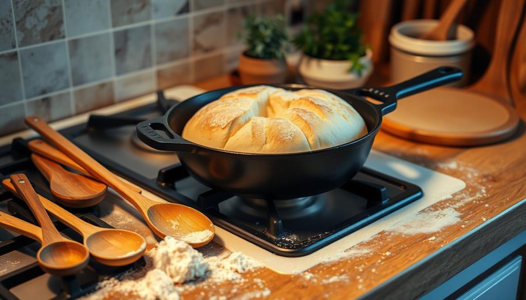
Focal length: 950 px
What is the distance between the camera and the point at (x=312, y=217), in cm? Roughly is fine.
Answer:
126cm.
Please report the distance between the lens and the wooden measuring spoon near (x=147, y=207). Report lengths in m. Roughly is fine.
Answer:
1.22m.
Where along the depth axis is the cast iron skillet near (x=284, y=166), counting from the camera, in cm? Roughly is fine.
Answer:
116cm.
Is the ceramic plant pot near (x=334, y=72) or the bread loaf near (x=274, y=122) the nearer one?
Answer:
The bread loaf.
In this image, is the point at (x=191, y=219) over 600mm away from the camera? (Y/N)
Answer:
Y.
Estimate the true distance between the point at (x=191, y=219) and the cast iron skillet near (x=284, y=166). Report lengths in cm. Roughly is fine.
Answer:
15cm.
